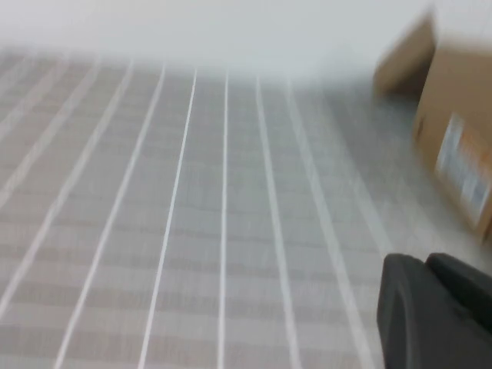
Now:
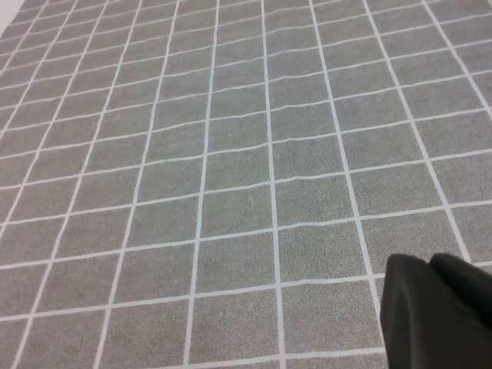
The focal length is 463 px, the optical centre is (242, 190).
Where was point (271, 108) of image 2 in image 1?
[168, 240]
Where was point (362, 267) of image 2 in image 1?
out of view
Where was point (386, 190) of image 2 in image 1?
[253, 343]
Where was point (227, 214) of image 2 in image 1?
[97, 337]
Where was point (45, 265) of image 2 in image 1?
out of view
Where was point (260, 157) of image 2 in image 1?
[145, 285]
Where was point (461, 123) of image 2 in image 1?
[326, 296]
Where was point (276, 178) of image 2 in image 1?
[155, 309]
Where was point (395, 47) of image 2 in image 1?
[285, 215]
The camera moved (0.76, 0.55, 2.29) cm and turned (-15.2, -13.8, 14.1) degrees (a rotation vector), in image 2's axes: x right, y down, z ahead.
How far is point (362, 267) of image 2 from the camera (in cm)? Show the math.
Same point in image 1: out of view, so can't triangulate
Depth: about 24.8 cm
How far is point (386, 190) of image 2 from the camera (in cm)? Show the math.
Same point in image 1: (253, 343)
Lens distortion: small
Without the rotation = (253, 343) rotated by (15.2, 13.8, -14.1) degrees = (386, 198)
Parallax in y = 198 - 190 = 8 px, too small to triangulate
Depth: about 28.0 cm
